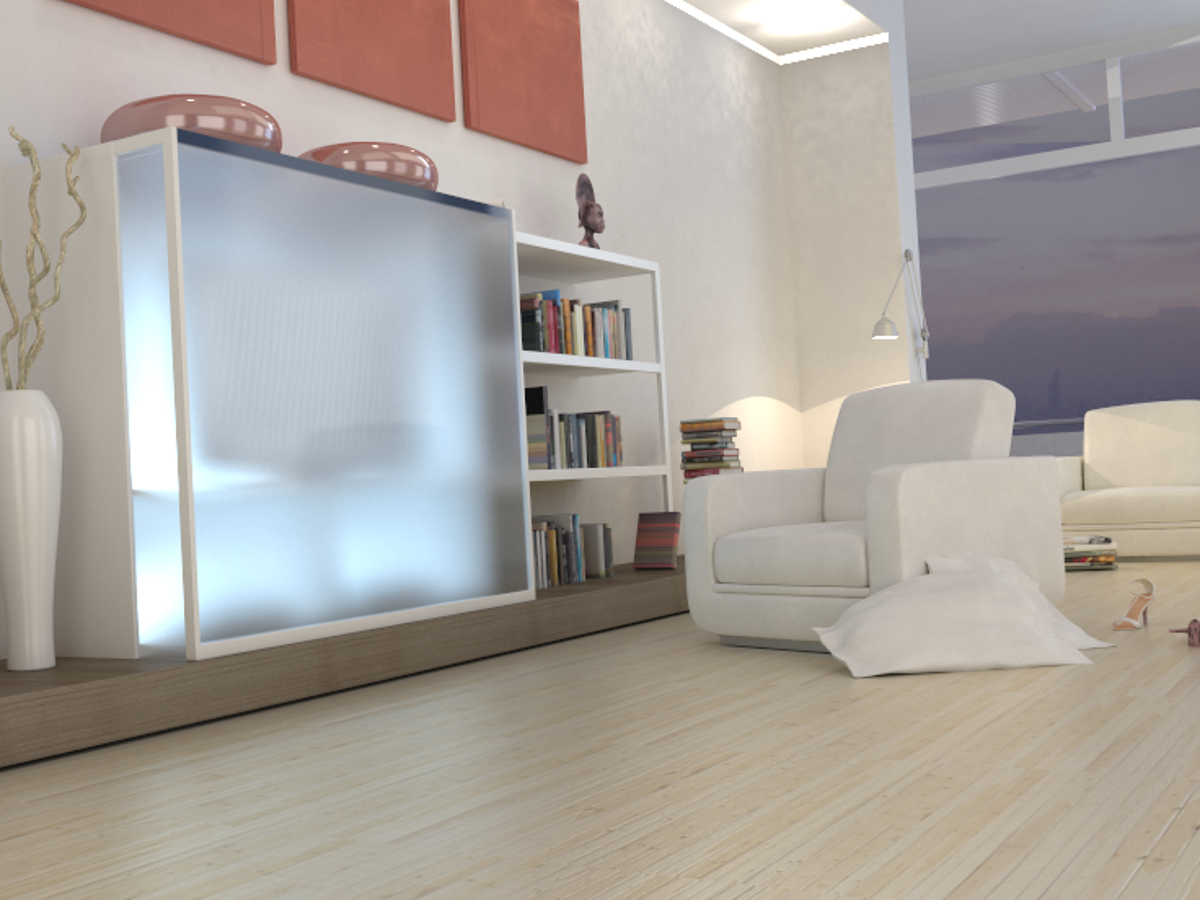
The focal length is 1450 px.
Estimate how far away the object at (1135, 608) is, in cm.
478.7
